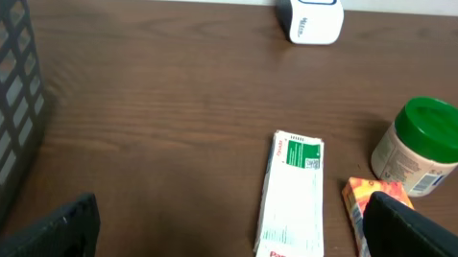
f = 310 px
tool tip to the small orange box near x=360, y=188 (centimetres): 23.1
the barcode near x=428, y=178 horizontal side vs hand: right
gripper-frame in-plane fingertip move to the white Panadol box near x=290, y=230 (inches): 1.9 right, then 5.4 down
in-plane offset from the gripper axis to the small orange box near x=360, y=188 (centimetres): 11.9 right, then 12.8 down
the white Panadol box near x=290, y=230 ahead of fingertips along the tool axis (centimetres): 11.1
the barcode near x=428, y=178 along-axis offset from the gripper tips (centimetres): 15.6
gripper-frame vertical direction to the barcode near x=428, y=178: down
